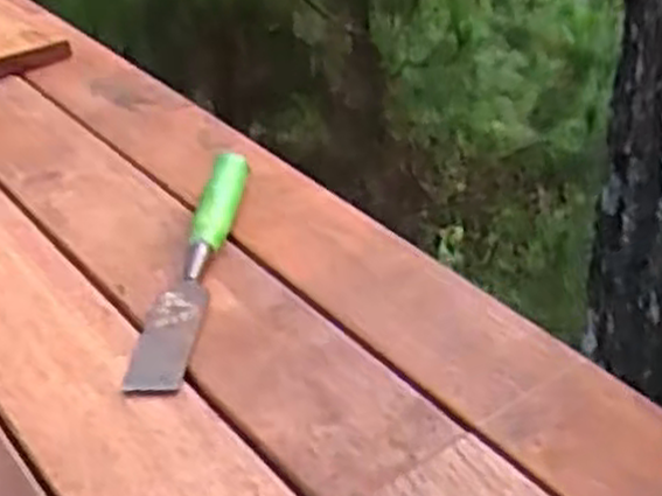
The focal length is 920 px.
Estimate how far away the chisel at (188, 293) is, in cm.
59.7
